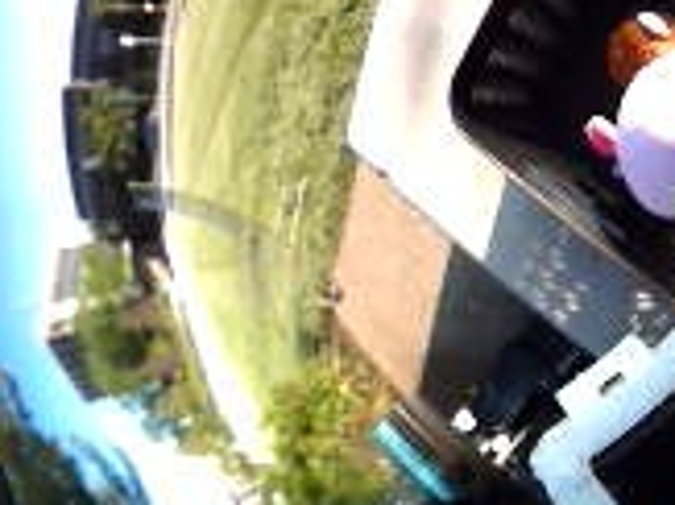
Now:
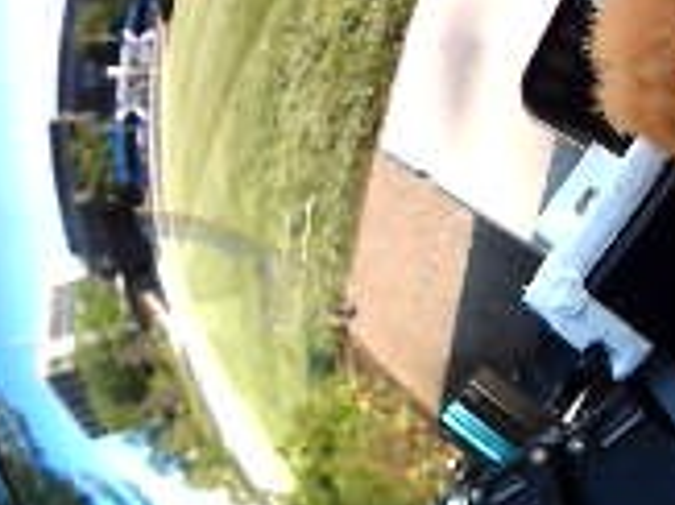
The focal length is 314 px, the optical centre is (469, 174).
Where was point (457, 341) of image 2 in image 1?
[434, 337]
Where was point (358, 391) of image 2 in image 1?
[339, 373]
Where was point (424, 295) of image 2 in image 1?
[406, 287]
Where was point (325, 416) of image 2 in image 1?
[304, 397]
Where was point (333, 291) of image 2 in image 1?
[321, 274]
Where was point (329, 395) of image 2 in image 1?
[311, 375]
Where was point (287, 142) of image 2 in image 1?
[285, 121]
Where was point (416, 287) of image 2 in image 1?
[398, 278]
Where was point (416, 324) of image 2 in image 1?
[397, 315]
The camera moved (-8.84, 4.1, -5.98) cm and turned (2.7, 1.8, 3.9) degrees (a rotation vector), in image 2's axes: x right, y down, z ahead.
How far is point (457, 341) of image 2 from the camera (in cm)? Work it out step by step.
Match in image 1: (434, 337)
Lens distortion: too large to triangulate
Estimated depth ~ 136.1 cm
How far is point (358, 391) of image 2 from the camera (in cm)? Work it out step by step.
Match in image 1: (339, 373)
Lens distortion: too large to triangulate
Estimated depth ~ 173.8 cm
